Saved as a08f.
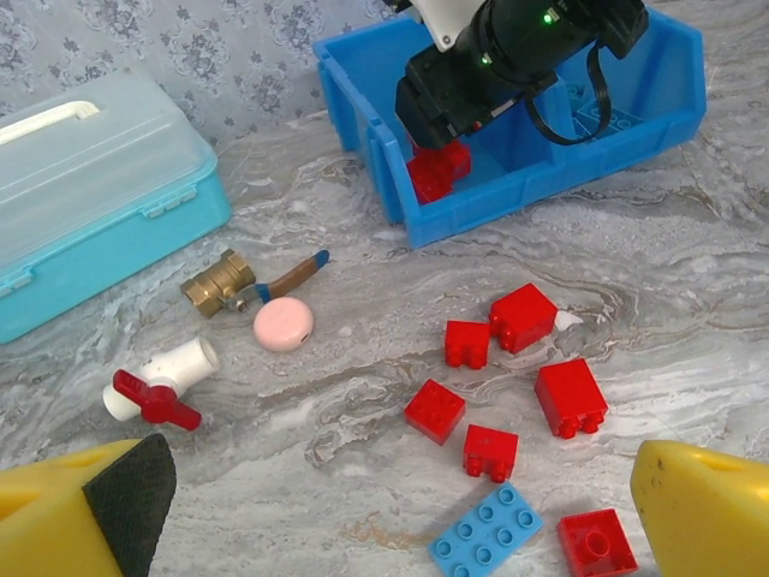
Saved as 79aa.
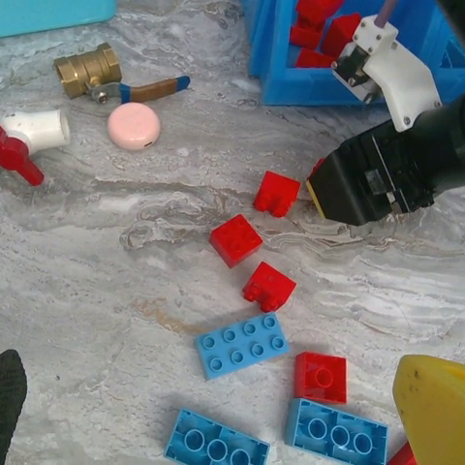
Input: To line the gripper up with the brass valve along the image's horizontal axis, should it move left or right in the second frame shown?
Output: left
